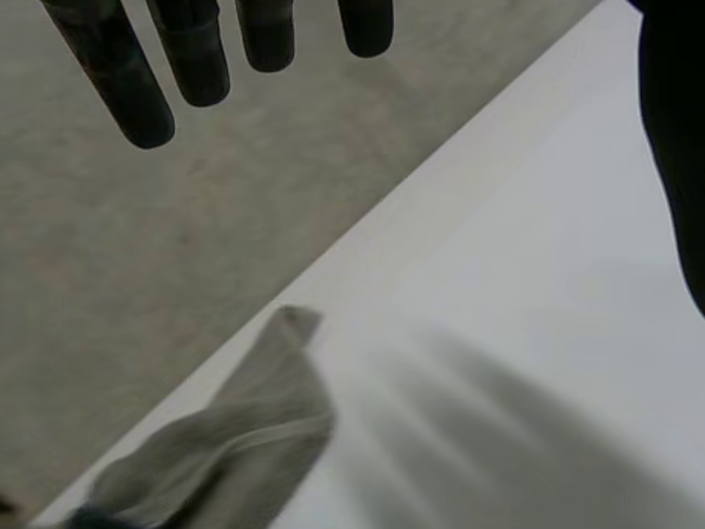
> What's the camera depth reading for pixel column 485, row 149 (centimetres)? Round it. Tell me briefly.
54 centimetres from the camera.
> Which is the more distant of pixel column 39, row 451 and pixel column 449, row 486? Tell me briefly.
Looks like pixel column 39, row 451.
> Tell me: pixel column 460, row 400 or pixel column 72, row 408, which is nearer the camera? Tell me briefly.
The closer one is pixel column 460, row 400.
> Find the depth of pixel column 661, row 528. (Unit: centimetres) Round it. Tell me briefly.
Approximately 18 centimetres.
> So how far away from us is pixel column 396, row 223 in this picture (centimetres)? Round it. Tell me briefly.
The depth is 54 centimetres.
